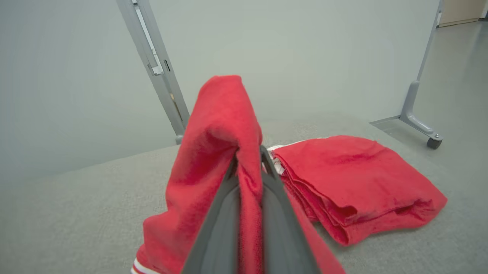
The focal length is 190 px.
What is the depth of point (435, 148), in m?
0.797
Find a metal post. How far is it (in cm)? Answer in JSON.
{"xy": [159, 76], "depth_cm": 61.2}
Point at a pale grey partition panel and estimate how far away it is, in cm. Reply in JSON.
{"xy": [305, 56], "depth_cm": 66.3}
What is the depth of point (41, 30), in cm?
48.1
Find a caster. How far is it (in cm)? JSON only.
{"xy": [433, 142], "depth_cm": 78.7}
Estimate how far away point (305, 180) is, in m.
0.197
